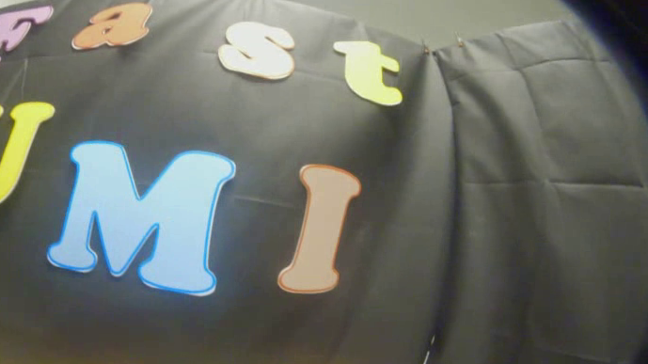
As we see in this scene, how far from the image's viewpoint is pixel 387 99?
876mm

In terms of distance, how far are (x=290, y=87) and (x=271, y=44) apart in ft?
0.62

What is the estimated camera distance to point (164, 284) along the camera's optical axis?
47.1 centimetres

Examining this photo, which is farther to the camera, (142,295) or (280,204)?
(280,204)

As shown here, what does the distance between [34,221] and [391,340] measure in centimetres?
89.6

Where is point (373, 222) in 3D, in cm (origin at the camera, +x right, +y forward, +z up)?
(12.7, 74.4, -10.7)

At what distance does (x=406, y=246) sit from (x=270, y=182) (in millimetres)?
393

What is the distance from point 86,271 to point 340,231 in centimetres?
55.4

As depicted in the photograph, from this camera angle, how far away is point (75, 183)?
45.3cm

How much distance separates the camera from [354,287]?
2.258 ft

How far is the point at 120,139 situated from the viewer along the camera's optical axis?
20.54 inches

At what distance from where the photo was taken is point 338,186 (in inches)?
27.42

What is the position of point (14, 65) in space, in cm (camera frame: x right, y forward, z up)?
(-75.8, 43.9, 44.7)

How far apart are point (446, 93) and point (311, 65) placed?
503mm

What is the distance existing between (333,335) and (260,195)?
0.42 m

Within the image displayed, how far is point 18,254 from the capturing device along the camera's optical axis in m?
0.35

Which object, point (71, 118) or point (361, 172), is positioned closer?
point (71, 118)

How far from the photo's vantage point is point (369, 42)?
0.97 m

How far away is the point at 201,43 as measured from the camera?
69.4 cm

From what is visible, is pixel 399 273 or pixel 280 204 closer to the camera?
pixel 280 204

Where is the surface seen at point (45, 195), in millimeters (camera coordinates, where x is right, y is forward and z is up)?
(-550, 420, -1)
